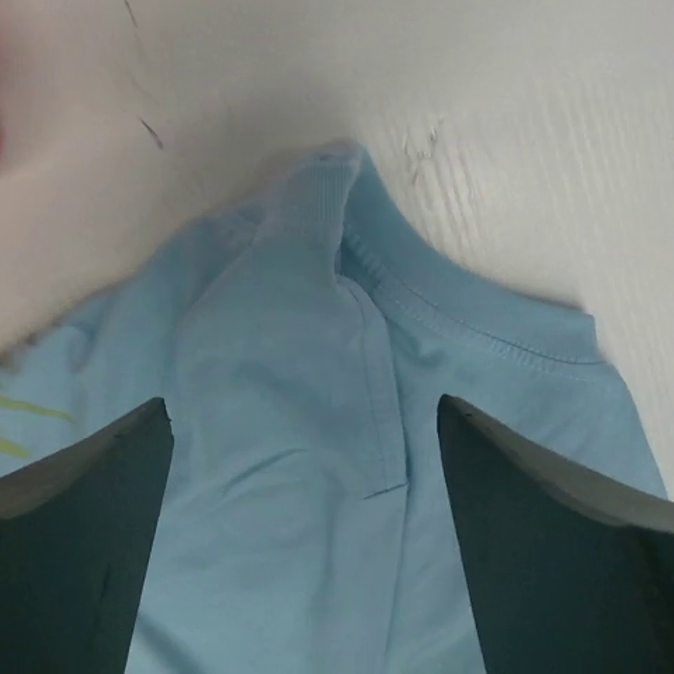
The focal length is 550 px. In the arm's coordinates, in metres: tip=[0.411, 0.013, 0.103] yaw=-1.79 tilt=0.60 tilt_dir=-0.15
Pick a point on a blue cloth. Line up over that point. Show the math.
Blue cloth: pixel (301, 333)
Going straight down, the gripper lands at: (312, 325)
Error right in the image ~ -0.004 m
Error up in the image ~ -0.004 m
Image right, in the arm's axes = (cos(yaw), sin(yaw)) = (cos(-1.79), sin(-1.79)) = (-0.217, -0.976)
Image up, in the arm's axes = (-sin(yaw), cos(yaw)) = (0.976, -0.217)
Move = error right * image right + error up * image up = -0.004 * (-0.217, -0.976) + (-0.004) * (0.976, -0.217) = (-0.003, 0.005) m
New position = tip + move = (0.411, 0.013) + (-0.003, 0.005) = (0.408, 0.018) m
Length of the move = sqrt((-0.003)**2 + 0.005**2) = 0.006 m
Lined up to begin with (within 0.02 m)? 0.006 < 0.02, so yes
